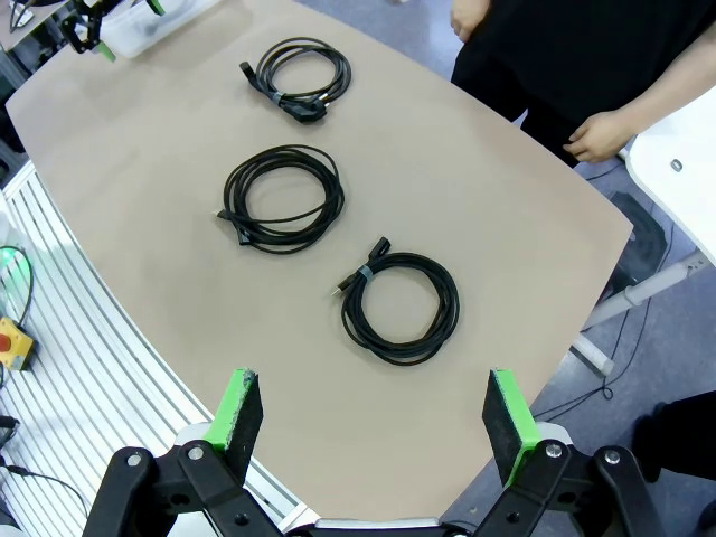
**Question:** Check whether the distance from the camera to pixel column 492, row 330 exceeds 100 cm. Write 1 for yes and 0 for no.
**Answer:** 0

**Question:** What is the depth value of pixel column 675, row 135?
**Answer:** Approximately 60.3 cm.

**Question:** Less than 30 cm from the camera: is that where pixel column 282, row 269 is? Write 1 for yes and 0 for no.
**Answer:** 0

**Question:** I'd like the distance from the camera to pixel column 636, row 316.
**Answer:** Pixel column 636, row 316 sits about 134.7 cm away.

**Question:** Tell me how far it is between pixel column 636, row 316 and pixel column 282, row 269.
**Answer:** The distance is about 147.8 cm.

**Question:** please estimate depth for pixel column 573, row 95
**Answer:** 60.0 cm from the camera.

